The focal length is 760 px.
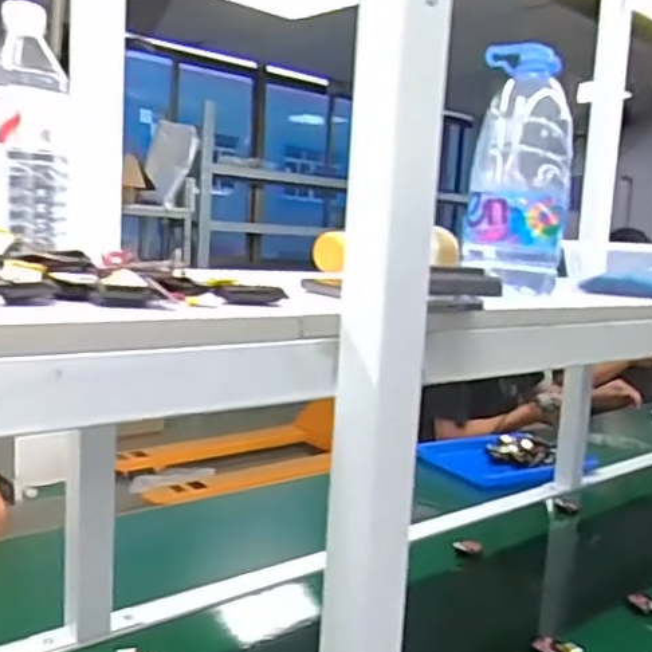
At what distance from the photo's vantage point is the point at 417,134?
1.501 ft

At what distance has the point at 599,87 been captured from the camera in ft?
4.398

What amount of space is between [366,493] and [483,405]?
1287mm

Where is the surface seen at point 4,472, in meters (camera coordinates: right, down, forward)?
(-1.078, 0.493, 2.563)

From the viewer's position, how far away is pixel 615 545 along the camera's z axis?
1.574 metres

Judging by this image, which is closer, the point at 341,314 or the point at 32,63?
the point at 341,314

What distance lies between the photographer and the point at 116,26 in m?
0.766

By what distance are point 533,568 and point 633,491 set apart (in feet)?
0.953

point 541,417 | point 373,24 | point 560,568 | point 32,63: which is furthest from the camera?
point 541,417

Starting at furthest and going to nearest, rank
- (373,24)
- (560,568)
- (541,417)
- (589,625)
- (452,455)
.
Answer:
(541,417) > (452,455) > (560,568) > (589,625) > (373,24)

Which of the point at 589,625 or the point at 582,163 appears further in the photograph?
the point at 582,163

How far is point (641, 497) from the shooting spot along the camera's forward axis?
1.481m

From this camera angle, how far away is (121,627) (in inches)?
33.77

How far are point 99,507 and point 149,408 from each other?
0.446 m

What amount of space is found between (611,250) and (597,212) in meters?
0.077

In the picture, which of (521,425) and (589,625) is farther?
(521,425)

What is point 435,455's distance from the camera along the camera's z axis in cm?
148.2

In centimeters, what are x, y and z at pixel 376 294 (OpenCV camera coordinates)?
(3.1, -1.9, 46.4)

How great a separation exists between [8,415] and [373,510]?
0.742 feet

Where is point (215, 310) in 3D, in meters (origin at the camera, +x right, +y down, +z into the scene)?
(-0.068, -0.009, 0.466)

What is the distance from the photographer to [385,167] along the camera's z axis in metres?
0.454

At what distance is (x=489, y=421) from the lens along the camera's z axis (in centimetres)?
170.0

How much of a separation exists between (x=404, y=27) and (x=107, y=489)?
0.580 m
